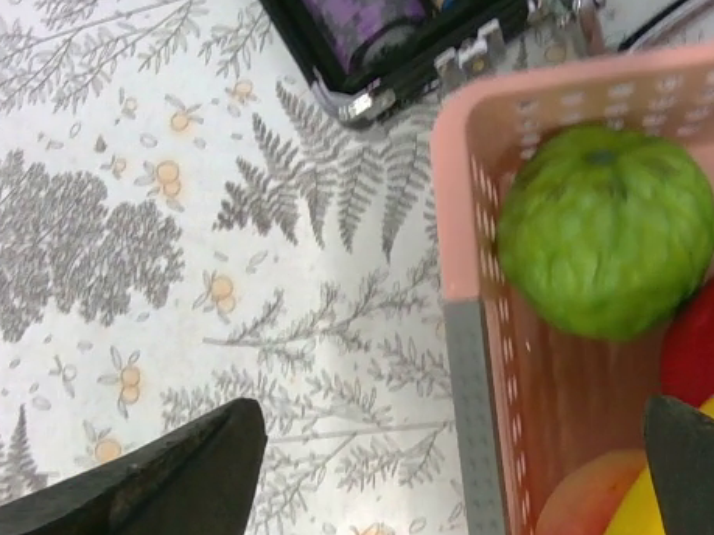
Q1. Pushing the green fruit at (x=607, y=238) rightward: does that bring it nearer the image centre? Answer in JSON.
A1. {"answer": "no"}

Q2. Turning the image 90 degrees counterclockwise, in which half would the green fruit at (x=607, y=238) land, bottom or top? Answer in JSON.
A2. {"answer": "top"}

